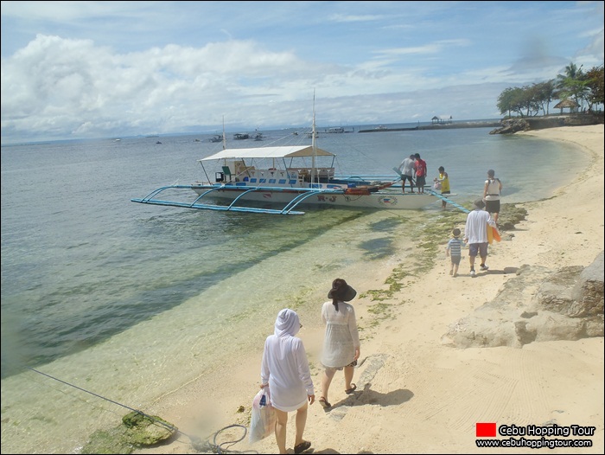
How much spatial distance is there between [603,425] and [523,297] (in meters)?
3.59

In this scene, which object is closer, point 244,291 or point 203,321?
point 203,321

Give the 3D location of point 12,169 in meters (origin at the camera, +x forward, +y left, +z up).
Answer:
(56.41, 40.68, 8.06)

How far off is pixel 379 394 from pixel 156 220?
2047 centimetres

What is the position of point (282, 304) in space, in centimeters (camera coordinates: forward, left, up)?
(1011, 51, -194)

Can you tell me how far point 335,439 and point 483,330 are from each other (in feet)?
8.77

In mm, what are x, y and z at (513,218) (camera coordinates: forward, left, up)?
(13328, -7005, 301)

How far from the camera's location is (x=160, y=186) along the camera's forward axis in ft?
127

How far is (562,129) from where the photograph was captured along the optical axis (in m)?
61.0

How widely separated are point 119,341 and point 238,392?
13.2 ft

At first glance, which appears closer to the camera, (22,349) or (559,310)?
(559,310)

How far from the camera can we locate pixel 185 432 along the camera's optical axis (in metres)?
5.59

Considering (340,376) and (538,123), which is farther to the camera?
(538,123)

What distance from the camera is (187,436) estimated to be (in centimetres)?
546

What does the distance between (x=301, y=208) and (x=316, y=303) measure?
46.0 ft

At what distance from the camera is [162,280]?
42.3 ft

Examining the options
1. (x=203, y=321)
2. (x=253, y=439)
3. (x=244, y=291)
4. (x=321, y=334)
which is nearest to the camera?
(x=253, y=439)

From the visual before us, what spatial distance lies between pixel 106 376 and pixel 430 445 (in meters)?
6.22

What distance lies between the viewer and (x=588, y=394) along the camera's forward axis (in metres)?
3.89

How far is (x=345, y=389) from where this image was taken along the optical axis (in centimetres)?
539

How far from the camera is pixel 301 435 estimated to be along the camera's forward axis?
4.27 metres

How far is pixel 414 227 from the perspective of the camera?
649 inches

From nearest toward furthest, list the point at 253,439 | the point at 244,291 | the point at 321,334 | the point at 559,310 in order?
the point at 253,439, the point at 559,310, the point at 321,334, the point at 244,291
